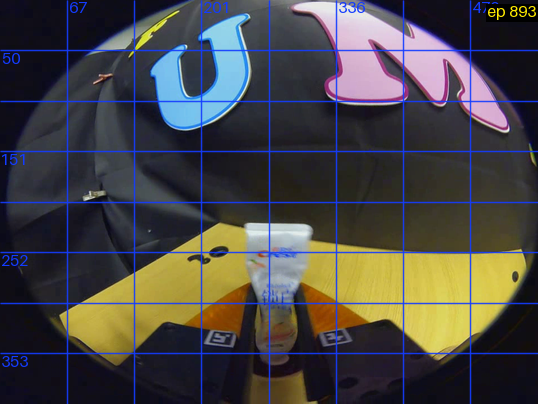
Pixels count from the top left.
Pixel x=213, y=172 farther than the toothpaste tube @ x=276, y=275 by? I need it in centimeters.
about 30.1 cm
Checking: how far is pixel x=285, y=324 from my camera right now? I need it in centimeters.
about 10.0 cm
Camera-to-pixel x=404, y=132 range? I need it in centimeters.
about 18.7 cm
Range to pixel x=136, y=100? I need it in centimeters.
about 35.1 cm
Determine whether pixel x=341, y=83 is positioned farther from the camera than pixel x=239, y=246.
nope
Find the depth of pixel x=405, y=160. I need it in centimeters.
about 20.9 cm
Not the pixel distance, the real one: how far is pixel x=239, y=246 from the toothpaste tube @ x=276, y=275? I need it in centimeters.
about 33.2 cm
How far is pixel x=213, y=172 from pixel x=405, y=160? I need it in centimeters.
about 40.6 cm
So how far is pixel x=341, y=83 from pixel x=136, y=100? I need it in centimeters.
about 56.0 cm
